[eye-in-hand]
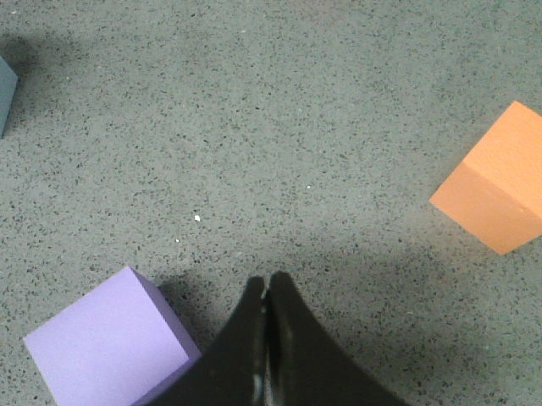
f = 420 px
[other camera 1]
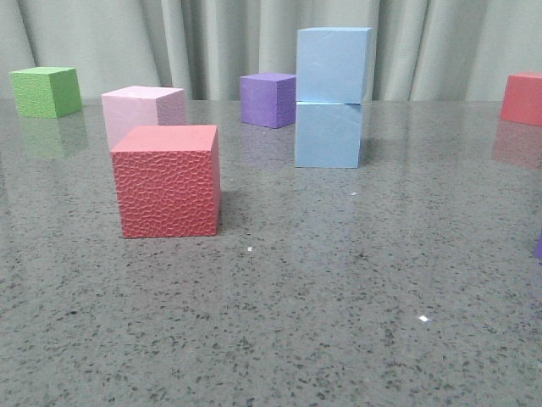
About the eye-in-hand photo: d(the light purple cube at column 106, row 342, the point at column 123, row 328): 10 mm
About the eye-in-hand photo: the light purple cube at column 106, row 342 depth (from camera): 209 mm
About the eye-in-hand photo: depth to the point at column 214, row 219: 298 mm
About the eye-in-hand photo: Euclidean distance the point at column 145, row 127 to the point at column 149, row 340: 176 mm
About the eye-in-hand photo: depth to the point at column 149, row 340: 209 mm
